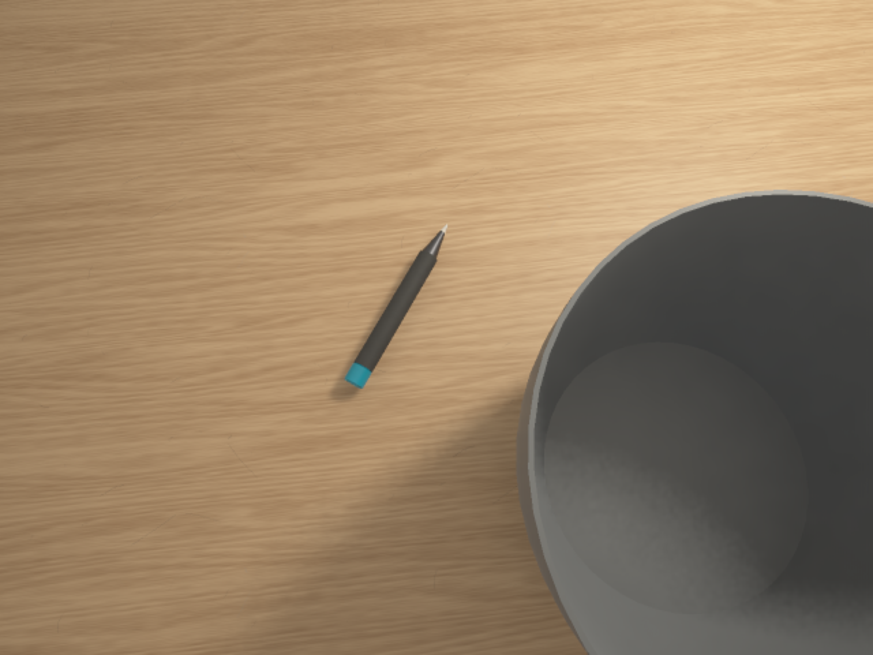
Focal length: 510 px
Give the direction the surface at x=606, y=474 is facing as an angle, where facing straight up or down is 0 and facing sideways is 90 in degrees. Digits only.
0
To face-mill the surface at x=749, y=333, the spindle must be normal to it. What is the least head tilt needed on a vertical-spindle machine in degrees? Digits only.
68
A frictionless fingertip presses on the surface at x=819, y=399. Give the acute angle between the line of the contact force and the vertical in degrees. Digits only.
68
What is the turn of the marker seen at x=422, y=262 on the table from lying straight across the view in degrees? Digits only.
62
